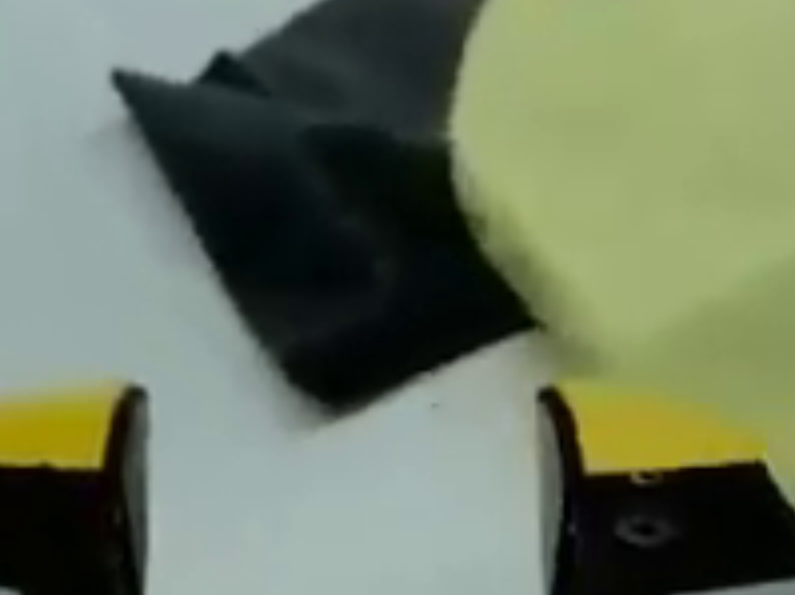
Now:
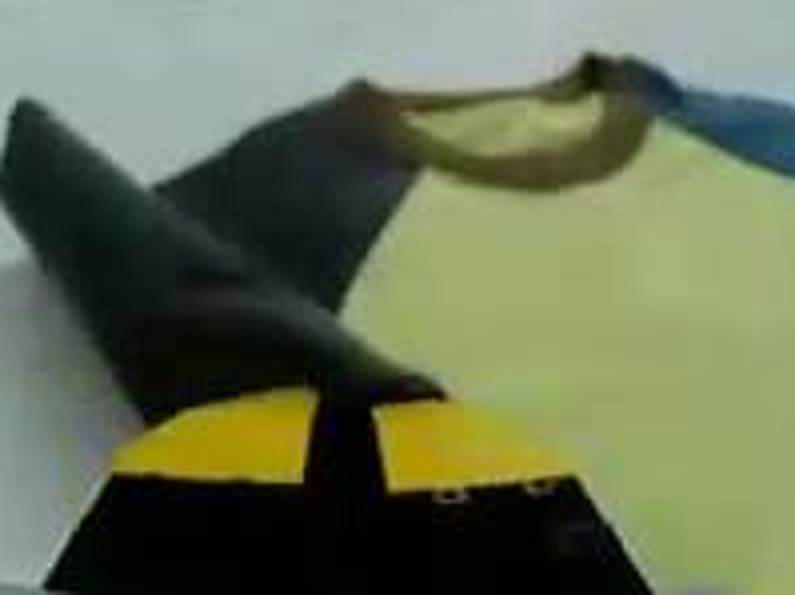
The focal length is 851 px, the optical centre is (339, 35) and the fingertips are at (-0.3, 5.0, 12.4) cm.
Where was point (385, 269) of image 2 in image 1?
[485, 40]
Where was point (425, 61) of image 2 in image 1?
out of view
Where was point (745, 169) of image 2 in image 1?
out of view
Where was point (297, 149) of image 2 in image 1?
out of view
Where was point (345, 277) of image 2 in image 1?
[456, 48]
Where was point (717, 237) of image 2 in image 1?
out of view
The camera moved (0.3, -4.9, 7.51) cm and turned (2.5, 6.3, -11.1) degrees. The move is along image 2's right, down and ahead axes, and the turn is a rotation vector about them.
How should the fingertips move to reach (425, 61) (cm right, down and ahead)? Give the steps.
Same point in image 1: out of view, so can't triangulate
Depth by eye ≈ 36.3 cm
Right of the camera = (x − centre x) × depth ÷ focal length = (425 − 339) × 36.3 ÷ 851 = 3.7 cm
Down from the camera = (y − centre y) × depth ÷ focal length = (61 − 35) × 36.3 ÷ 851 = 1.1 cm
From the fingertips = (right, down, depth) − fingertips = (3.7, 1.1, 36.3) − (-0.3, 5.0, 12.4) = (4.0, -3.9, 23.9) cm
Would closing now pinch that exact spot? no
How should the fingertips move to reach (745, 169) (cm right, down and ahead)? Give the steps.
Same point in image 1: out of view, so can't triangulate
Depth by eye ≈ 32.7 cm
Right of the camera ≈ 17.1 cm
Down from the camera ≈ 5.7 cm
From the fingertips = (right, down, depth) − fingertips = (17.1, 5.7, 32.7) − (-0.3, 5.0, 12.4) = (17.4, 0.7, 20.3) cm
Would closing now pinch that exact spot? no
